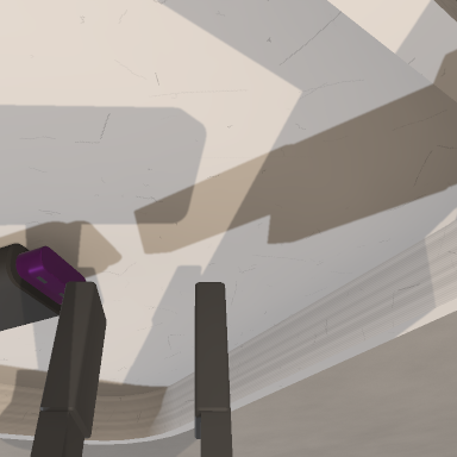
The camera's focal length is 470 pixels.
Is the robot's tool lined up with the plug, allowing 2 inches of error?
yes
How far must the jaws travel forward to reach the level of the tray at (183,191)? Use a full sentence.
Moving straight along its axis, the tool tip reaches the level of the tray after 0.7 inches.
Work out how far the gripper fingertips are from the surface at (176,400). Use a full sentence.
The distance separating the surface at (176,400) from the fingertips is 4.7 inches.
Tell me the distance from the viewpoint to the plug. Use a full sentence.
The plug has a depth from the camera of 5.1 inches.
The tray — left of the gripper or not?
no
